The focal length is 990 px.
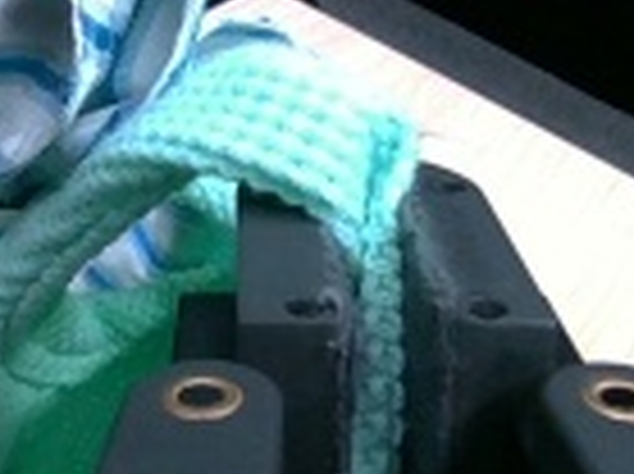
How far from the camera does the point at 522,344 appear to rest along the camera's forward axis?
8.1 centimetres

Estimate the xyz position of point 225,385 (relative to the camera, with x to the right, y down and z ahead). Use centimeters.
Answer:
(-0.7, 1.1, 7.3)

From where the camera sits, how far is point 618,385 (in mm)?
77

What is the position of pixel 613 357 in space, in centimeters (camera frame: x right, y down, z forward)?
(16.0, 6.5, 55.1)

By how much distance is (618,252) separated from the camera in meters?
0.614

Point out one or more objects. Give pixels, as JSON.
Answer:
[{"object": "mint-green waffle-weave cloth", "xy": [307, 125]}]

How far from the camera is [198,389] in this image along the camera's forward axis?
7.3 cm

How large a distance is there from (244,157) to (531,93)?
5.373 feet

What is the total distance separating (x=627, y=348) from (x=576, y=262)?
6.5 cm

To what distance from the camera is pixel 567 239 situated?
0.615 meters

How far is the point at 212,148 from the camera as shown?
0.333ft

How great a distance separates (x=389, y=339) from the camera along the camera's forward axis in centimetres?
9.6

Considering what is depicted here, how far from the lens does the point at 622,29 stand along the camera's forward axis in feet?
4.808

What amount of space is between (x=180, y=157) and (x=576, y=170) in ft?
1.955
